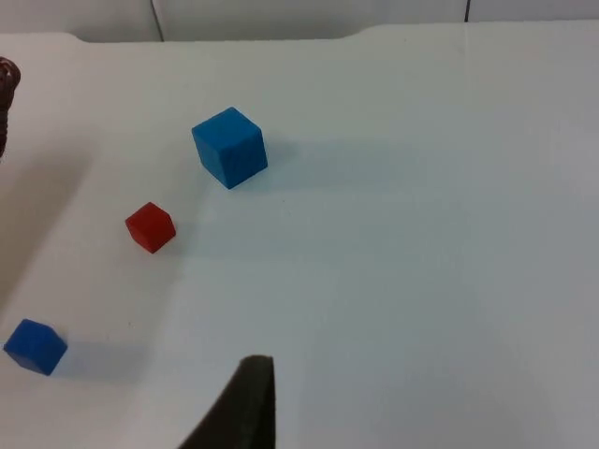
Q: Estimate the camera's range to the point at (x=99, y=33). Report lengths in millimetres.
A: 782 millimeters
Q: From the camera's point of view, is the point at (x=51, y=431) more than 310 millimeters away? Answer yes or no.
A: Yes
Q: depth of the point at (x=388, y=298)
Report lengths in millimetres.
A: 461 millimeters
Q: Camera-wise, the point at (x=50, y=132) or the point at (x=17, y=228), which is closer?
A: The point at (x=17, y=228)
